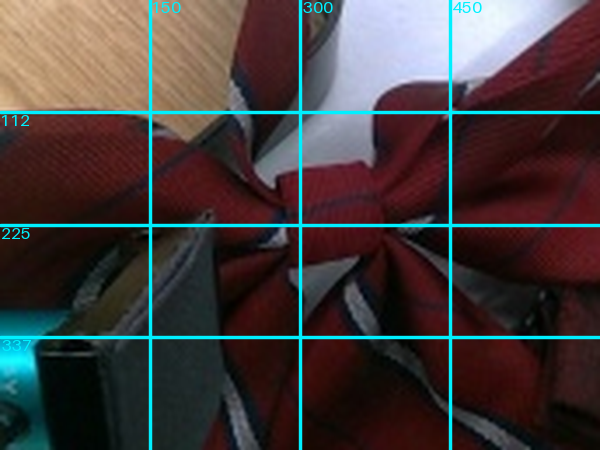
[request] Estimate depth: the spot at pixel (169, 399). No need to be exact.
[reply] 8 cm
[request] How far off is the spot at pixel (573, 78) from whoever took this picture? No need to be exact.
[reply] 10 cm
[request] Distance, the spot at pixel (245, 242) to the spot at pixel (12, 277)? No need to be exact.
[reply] 3 cm
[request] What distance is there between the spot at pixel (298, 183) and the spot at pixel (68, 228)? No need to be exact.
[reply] 3 cm
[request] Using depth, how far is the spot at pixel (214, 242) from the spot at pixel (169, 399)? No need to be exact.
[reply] 2 cm
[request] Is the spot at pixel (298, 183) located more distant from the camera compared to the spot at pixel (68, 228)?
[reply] yes
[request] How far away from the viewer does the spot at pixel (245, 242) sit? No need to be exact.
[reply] 10 cm
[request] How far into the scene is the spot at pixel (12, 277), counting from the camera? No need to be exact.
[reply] 9 cm
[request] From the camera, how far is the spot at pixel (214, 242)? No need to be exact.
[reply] 9 cm
